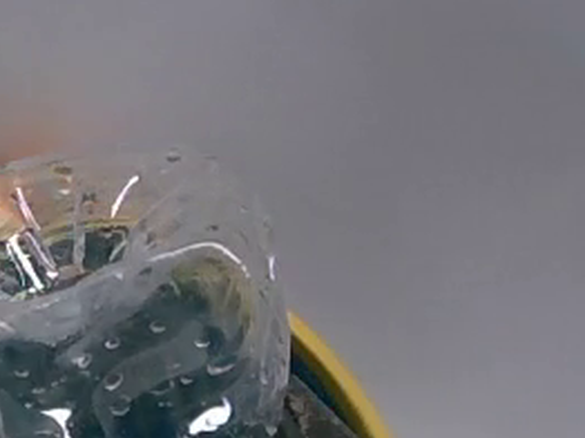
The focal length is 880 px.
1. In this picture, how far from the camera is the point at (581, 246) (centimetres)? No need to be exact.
Maybe 47 centimetres.
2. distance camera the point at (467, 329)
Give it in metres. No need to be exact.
The camera is 0.53 metres from the point at (467, 329).
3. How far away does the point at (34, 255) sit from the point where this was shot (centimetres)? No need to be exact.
It's 12 centimetres away.
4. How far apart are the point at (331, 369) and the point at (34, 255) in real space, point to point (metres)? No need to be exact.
It's about 0.28 metres.
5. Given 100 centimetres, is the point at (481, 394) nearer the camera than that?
Yes.
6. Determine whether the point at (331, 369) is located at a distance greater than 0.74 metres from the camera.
No.
